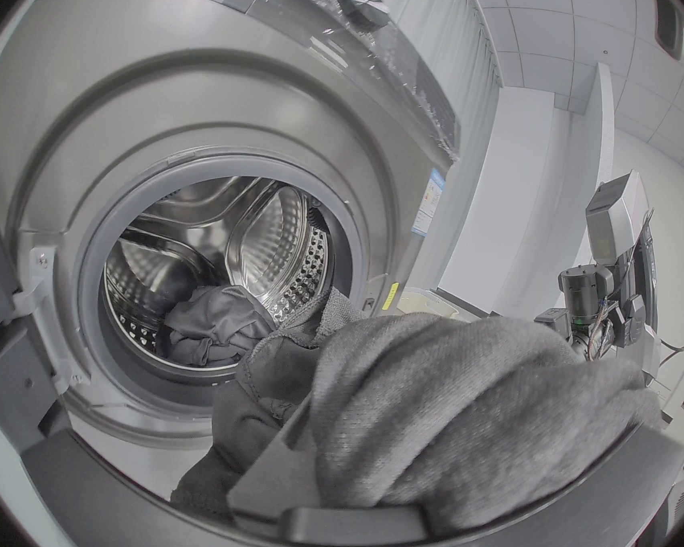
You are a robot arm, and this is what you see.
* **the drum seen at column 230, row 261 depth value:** 16.6 inches
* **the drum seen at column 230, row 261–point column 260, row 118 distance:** 14.0 inches
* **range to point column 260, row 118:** 5.0 inches
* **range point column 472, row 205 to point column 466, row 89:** 50.0 inches
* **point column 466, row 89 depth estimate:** 45.8 inches
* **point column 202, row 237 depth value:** 14.5 inches
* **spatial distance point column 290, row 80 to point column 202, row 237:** 13.9 inches
